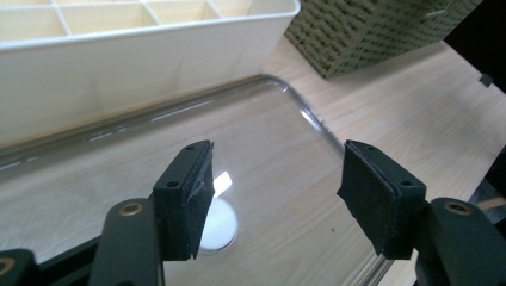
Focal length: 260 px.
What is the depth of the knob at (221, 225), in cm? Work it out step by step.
True span ≈ 3.4 cm
Edge pixels: (215, 251), (227, 201)
Span in the image = sqrt((227 - 215)^2 + (251 - 201)^2) = 51 px
Depth = focal length * true span / span in the image = 260 * 3.4 / 51 = 17.3 cm
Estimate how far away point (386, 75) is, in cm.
36.5
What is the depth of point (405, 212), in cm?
7.0
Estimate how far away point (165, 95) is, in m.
0.208
